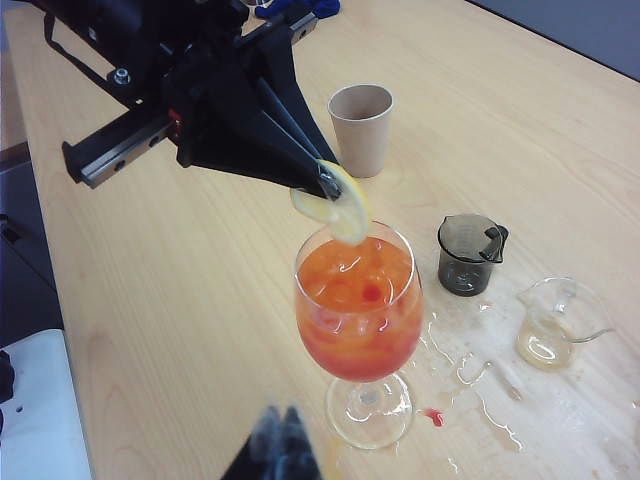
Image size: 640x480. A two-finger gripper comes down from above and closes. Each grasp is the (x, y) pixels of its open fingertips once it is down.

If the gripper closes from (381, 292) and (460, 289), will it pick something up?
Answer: No

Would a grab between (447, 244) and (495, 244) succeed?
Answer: No

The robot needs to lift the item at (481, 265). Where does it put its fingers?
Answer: [[427, 254], [511, 256]]

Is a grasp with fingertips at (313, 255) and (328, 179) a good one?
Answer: Yes

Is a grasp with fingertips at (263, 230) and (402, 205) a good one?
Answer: Yes

